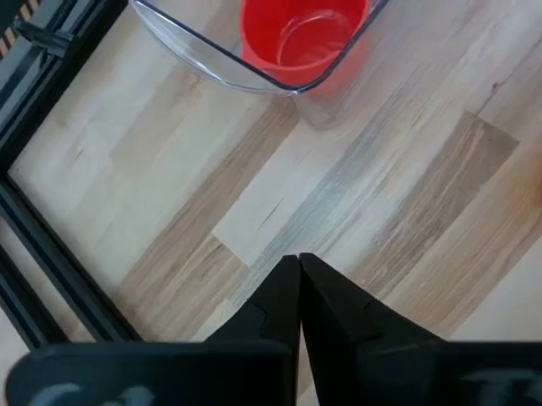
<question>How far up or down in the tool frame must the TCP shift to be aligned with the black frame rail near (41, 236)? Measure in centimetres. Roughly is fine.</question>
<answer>down: 8 centimeters</answer>
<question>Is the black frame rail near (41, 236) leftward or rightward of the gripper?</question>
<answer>left</answer>
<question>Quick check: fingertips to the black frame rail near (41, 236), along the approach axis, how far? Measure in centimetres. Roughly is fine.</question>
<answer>20 centimeters</answer>
